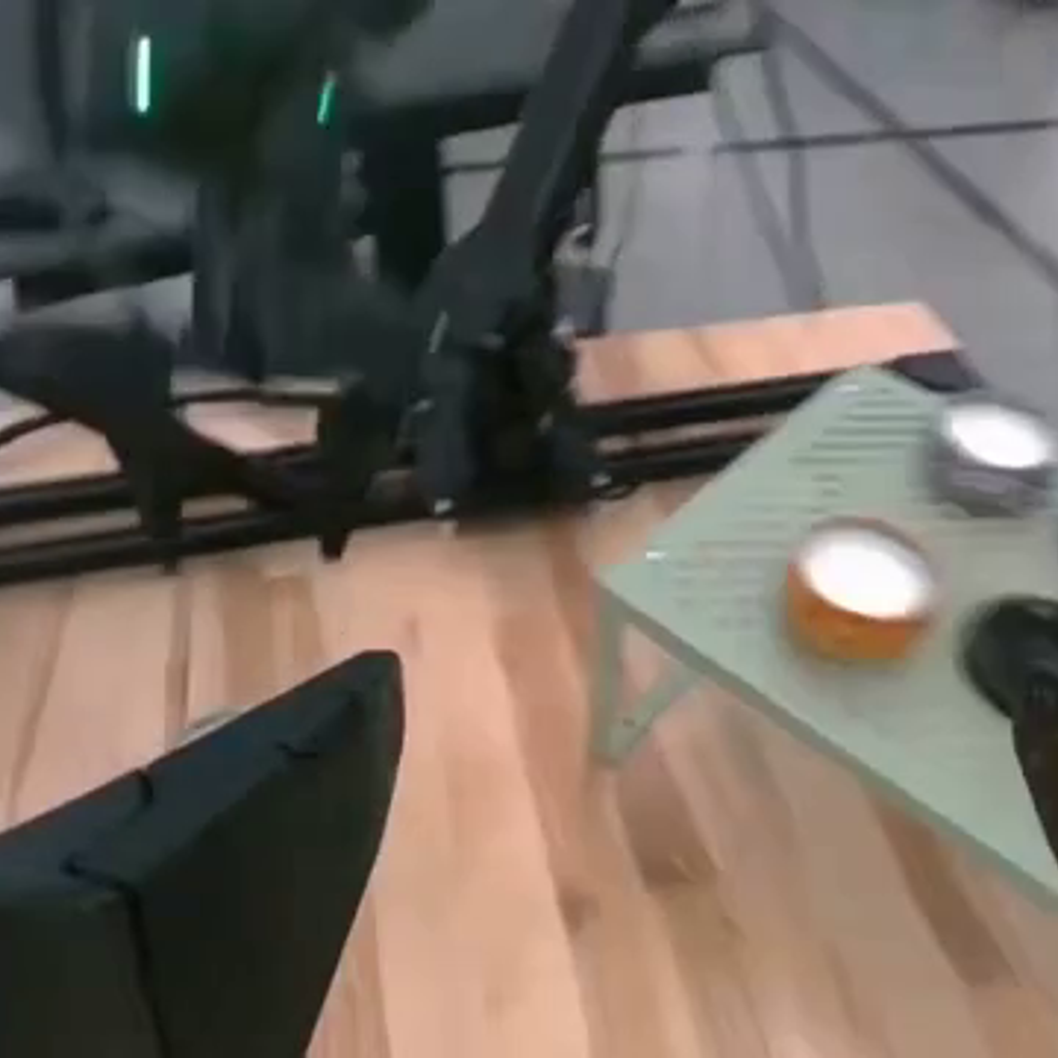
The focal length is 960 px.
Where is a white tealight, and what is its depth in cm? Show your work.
Location: (862, 571)
Edges: (805, 557), (930, 589)
Apparent size = sqrt((930 - 805)^2 + (589 - 557)^2) = 129 px
Actual size ≈ 5.3 cm
Distance = focal length * actual size / apparent size = 960 * 5.3 / 129 = 39.4 cm
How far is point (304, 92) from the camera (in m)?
0.393
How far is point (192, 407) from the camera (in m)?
0.715
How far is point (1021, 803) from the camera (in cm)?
35.3
